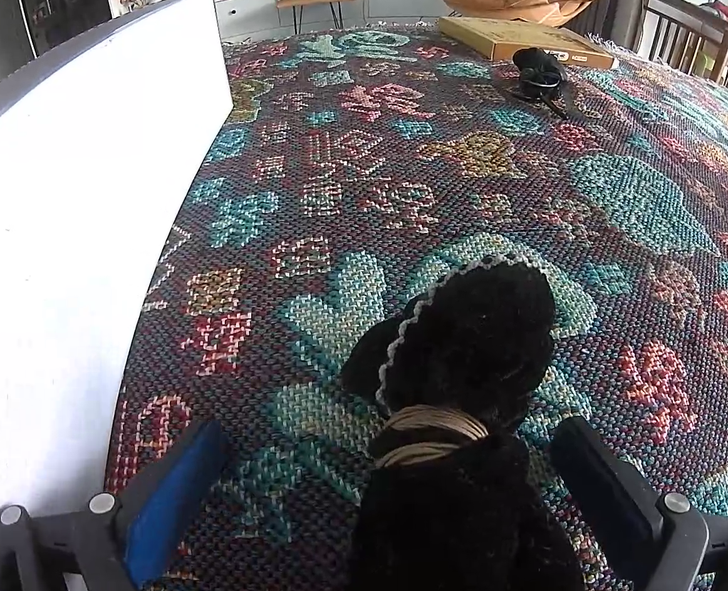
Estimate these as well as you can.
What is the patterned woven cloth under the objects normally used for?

Covering and decorating a surface

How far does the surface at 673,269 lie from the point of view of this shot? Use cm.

Estimated at 14.4 centimeters.

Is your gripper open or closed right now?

Open

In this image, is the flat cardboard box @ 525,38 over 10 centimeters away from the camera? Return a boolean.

true

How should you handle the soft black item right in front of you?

Grip it gently around its body

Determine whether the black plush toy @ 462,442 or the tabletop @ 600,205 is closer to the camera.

The black plush toy, I think.

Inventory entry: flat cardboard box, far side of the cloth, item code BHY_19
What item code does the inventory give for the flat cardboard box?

BHY_19

